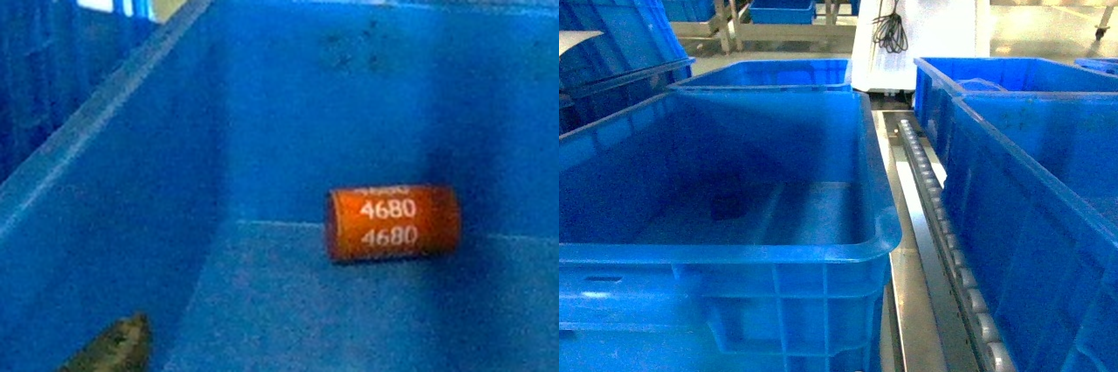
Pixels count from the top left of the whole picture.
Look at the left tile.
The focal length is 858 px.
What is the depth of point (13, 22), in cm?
58.1
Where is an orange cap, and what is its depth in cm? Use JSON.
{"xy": [394, 222], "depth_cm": 52.7}
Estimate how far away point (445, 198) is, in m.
0.540
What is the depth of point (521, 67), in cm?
53.5
